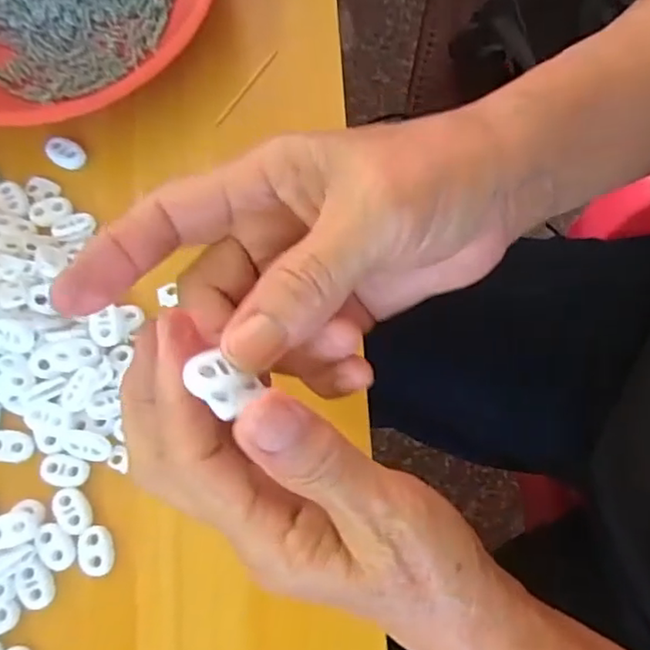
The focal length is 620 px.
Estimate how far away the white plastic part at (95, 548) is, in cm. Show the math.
Edges: (95, 525), (95, 577)
Actual span: about 2.4 cm
Span in pixels = 577 - 525 = 52 px
Distance from the camera = focal length * actual span / span in pixels = 620 * 2.4 / 52 = 28.6 cm
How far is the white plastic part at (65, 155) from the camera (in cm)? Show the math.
Edges: (45, 153), (86, 154)
Actual span: about 2.3 cm
Span in pixels = sqrt((86 - 45)^2 + (154 - 153)^2) = 41 px
Distance from the camera = focal length * actual span / span in pixels = 620 * 2.3 / 41 = 34.8 cm
